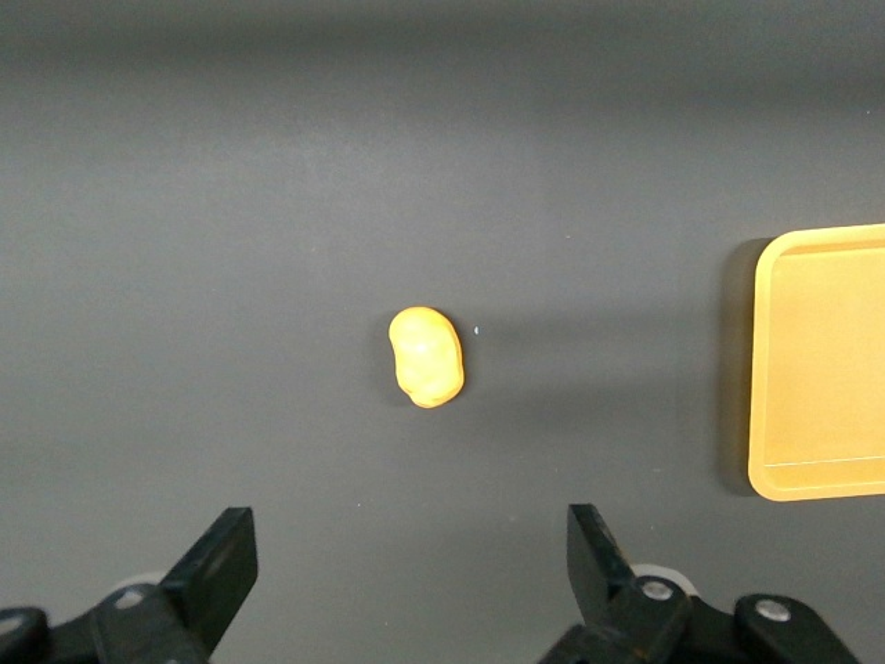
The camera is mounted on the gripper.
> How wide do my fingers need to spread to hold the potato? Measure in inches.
2.5 in
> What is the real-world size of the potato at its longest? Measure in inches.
3.7 in
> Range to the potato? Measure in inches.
18.6 in
